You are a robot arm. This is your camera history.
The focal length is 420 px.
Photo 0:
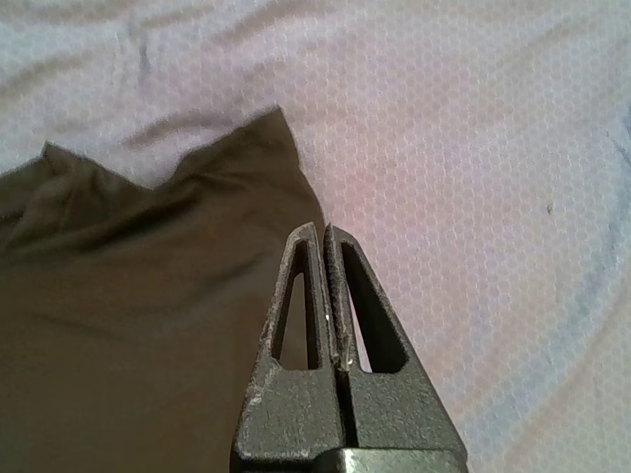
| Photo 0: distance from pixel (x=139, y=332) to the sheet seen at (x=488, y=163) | 259 millimeters. |
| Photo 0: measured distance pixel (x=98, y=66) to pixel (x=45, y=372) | 194 millimeters. |
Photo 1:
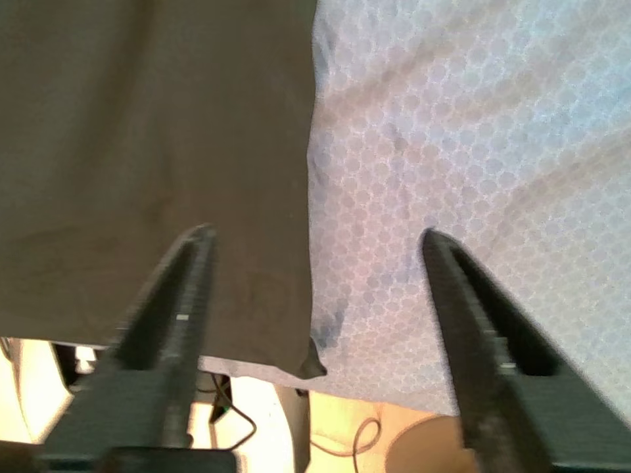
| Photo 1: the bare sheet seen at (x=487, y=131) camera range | 188 millimeters. |
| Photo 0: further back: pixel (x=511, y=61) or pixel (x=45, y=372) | Pixel (x=511, y=61). |
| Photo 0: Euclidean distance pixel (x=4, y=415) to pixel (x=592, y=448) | 369 millimeters. |
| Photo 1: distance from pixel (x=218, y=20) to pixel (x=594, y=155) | 172 millimeters. |
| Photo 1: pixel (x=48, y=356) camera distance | 707 millimeters. |
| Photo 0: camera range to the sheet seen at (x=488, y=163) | 307 millimeters. |
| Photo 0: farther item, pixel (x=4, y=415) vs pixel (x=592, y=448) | Pixel (x=592, y=448). |
